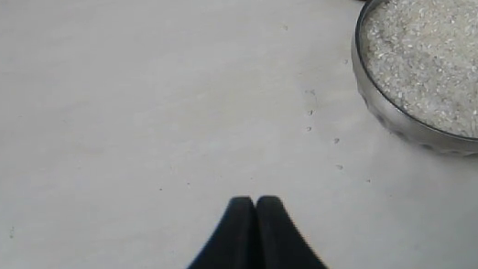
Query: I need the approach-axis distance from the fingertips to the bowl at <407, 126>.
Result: Approx. 163 millimeters.
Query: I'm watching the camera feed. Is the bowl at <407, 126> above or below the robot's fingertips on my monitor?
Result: Above.
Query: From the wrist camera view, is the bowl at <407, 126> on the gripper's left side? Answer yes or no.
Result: No.
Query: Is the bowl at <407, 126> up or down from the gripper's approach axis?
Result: Down.
